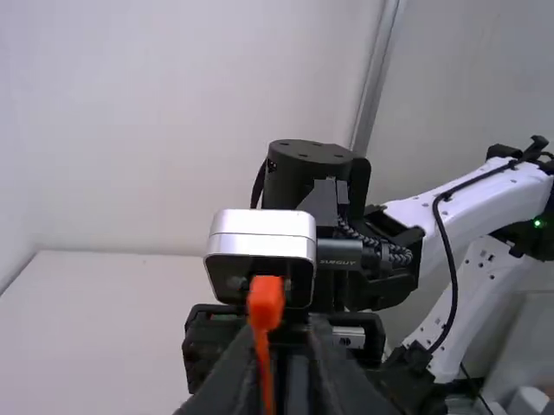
Of point [295, 284] and point [424, 32], the one sitting further away is point [424, 32].
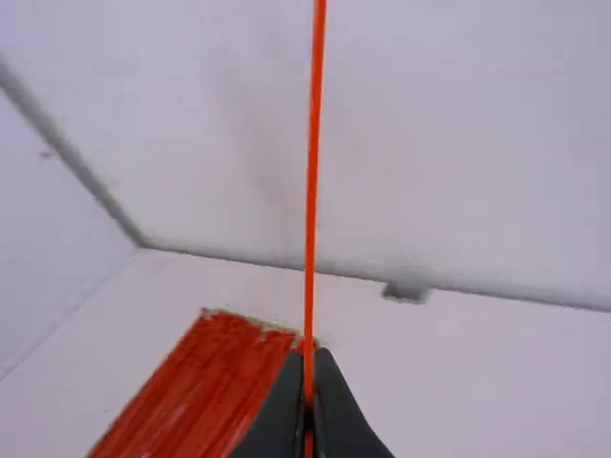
Of point [258, 208] and point [92, 205], the one sitting further away is point [92, 205].
